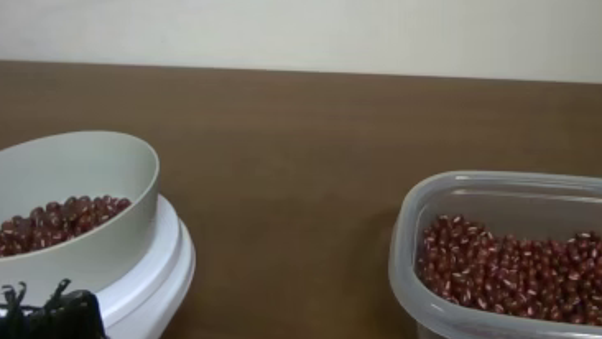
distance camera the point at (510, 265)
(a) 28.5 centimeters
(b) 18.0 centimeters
a
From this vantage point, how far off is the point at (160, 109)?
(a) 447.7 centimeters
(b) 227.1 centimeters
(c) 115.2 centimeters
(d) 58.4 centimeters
d
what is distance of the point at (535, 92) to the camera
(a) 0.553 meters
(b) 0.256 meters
a
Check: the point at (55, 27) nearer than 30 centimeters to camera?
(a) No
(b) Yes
a
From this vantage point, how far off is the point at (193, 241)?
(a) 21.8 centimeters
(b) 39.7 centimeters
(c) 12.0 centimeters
b
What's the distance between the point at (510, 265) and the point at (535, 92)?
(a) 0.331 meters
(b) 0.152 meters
a
